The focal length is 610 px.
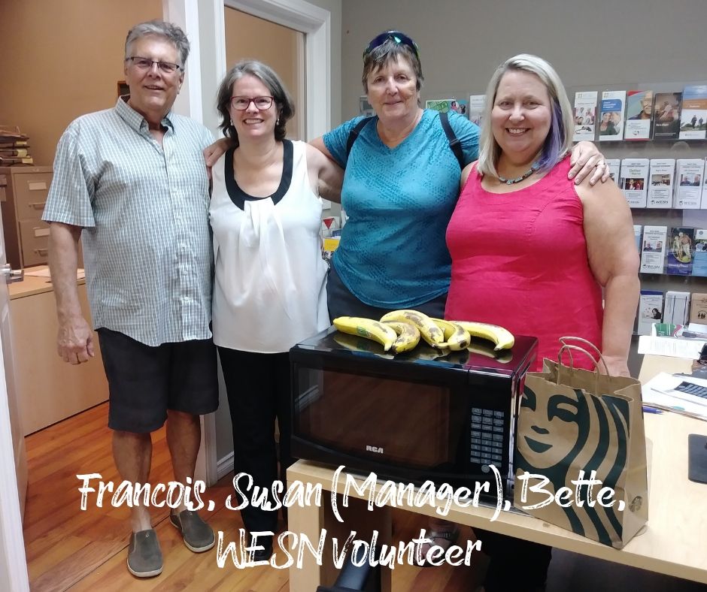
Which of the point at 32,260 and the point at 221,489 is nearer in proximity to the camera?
the point at 221,489

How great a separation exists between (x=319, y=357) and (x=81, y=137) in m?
1.07

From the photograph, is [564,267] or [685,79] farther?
[685,79]

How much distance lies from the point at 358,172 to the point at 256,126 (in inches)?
12.8

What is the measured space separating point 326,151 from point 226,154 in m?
0.33

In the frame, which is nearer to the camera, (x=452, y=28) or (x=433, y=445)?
(x=433, y=445)

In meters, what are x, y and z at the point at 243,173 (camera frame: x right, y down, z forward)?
(-0.34, -0.37, 1.85)

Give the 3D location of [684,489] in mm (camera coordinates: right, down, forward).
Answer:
(587, 344, 1080)

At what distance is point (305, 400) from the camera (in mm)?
1192

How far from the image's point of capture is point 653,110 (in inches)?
103

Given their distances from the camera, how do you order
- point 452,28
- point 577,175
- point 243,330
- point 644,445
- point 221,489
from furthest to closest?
point 452,28 > point 221,489 > point 243,330 > point 577,175 > point 644,445

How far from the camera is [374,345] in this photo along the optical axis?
1166mm

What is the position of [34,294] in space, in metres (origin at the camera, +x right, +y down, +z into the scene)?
(-1.51, -0.01, 2.88)

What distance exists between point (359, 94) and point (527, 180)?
6.65 feet

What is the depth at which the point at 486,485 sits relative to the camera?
40.9 inches

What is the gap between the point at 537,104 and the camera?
1441mm

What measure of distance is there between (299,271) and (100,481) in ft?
4.83

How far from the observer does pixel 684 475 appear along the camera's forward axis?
1.13 m

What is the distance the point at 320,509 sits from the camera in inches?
45.7

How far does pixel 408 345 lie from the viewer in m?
1.12

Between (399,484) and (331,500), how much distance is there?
0.50 ft

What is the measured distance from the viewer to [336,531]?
1.23 meters

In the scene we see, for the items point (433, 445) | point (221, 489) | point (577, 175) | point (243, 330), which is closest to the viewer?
point (433, 445)
